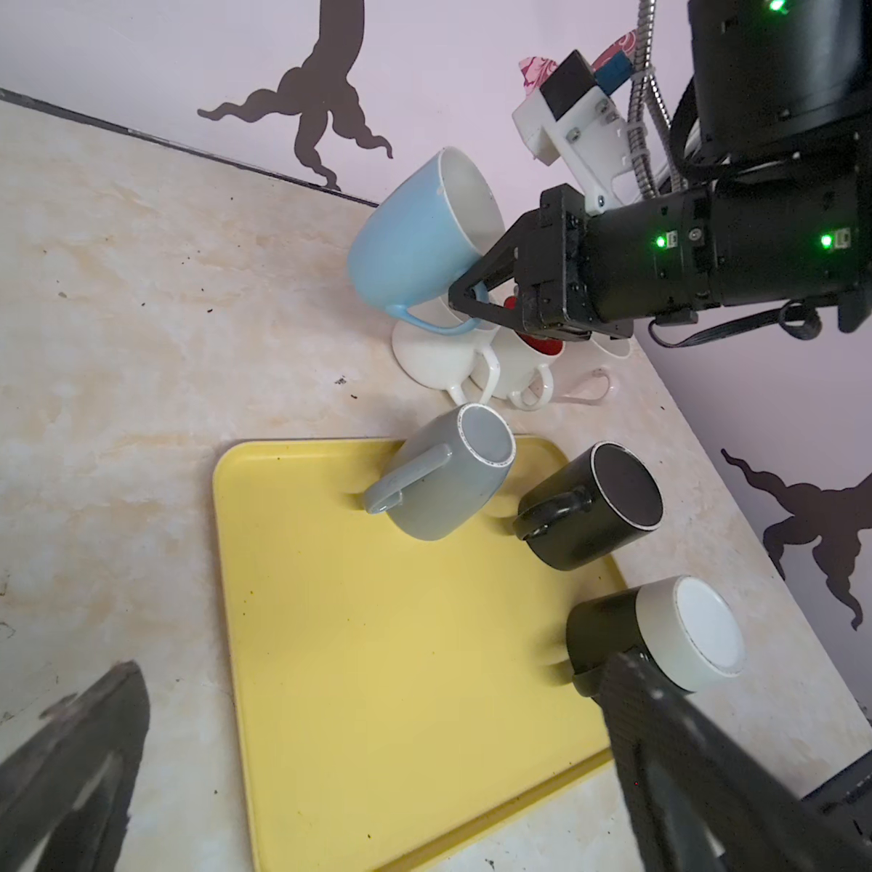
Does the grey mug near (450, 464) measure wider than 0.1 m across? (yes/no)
no
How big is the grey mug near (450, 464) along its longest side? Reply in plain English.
Somewhere around 0.116 m.
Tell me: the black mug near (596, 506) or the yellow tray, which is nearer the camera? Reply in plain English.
Looks like the yellow tray.
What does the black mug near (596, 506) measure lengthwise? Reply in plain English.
It comes to about 0.120 m.
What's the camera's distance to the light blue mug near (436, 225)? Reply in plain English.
It's about 0.312 m away.
